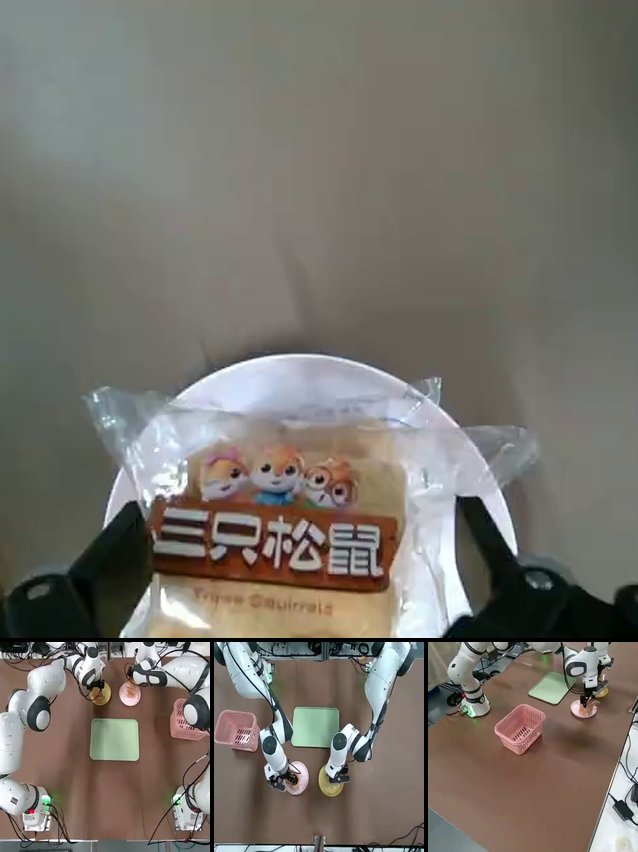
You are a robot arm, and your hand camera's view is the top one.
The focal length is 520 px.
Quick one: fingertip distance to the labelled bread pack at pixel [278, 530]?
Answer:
About 2.0 centimetres straight-line.
